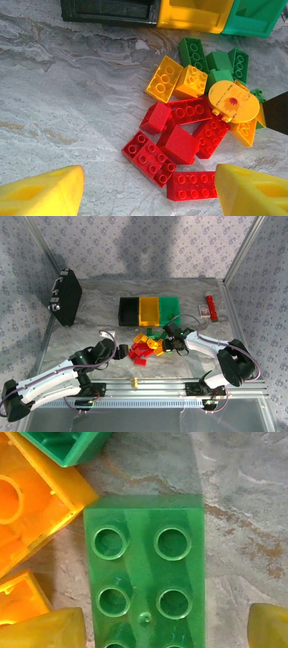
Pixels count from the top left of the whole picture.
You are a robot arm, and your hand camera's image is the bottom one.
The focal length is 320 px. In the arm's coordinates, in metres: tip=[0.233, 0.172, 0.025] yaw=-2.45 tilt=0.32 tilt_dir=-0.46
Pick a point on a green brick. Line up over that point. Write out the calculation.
Green brick: pixel (146, 590)
Going straight down, the gripper lands at: (167, 621)
Offset right in the picture ~ -0.003 m
Offset up in the picture ~ 0.013 m
Picture right, in the arm's axes = (cos(yaw), sin(yaw)) = (cos(-2.45), sin(-2.45)) = (-0.770, -0.638)
Picture up, in the arm's axes = (-sin(yaw), cos(yaw)) = (0.638, -0.770)
Move = offset right * picture right + offset up * picture up = -0.003 * (-0.770, -0.638) + 0.013 * (0.638, -0.770) = (0.011, -0.008) m
Target = tip + move = (0.233, 0.172) + (0.011, -0.008) = (0.244, 0.164) m
Length of the move = sqrt(0.011**2 + (-0.008)**2) = 0.014 m
Lined up before the move (within 0.02 m)? 0.014 < 0.02, so yes
